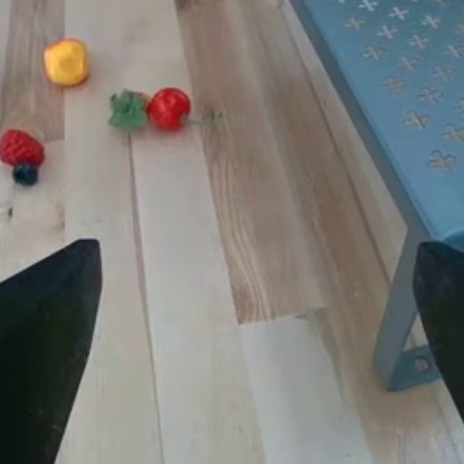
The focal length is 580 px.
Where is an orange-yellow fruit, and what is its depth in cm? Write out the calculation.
Position in the image: (67, 53)
Edges: (66, 39), (66, 84)
Apparent size = 84 - 39 = 45 px
Physical size ≈ 3.0 cm
Distance from the camera = focal length · physical size / apparent size = 580 · 3.0 / 45 = 38.7 cm
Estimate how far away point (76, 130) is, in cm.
36.7
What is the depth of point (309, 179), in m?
0.318
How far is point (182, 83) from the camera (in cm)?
37.9
